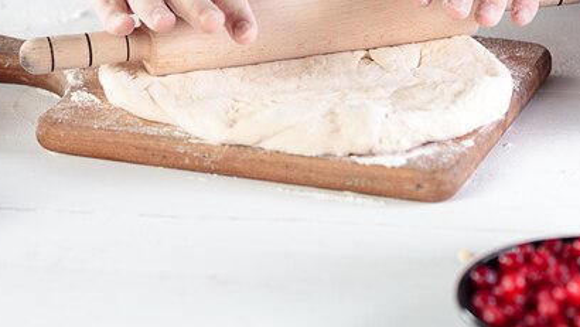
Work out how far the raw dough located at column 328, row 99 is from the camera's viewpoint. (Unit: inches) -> 52.7 in
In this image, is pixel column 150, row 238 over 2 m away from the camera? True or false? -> false
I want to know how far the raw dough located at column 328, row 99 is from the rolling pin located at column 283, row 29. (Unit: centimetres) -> 8.7 cm
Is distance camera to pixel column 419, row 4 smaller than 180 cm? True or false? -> true
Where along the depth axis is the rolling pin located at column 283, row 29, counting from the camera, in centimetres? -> 140.2 cm
